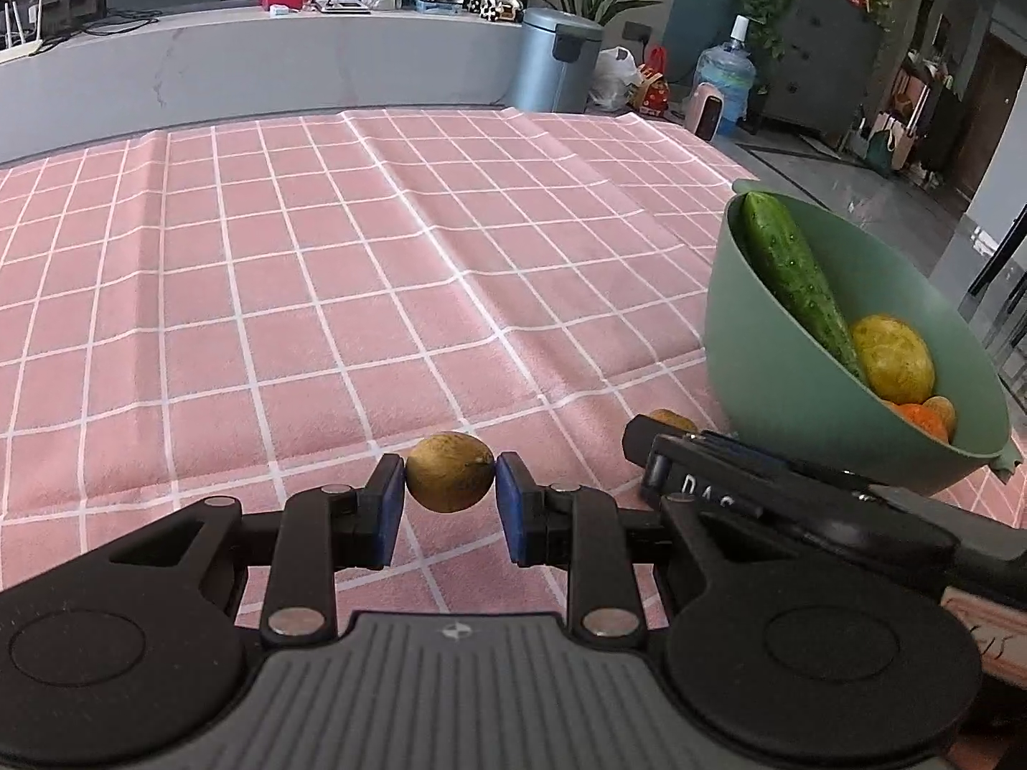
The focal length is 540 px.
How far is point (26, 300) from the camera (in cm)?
22.5
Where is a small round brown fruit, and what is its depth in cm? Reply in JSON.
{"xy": [446, 466], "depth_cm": 14.6}
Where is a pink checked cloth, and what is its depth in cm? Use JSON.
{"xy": [120, 334], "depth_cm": 22.1}
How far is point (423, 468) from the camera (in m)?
0.147
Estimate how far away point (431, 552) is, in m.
0.175
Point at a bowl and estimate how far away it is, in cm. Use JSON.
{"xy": [785, 395], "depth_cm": 18.1}
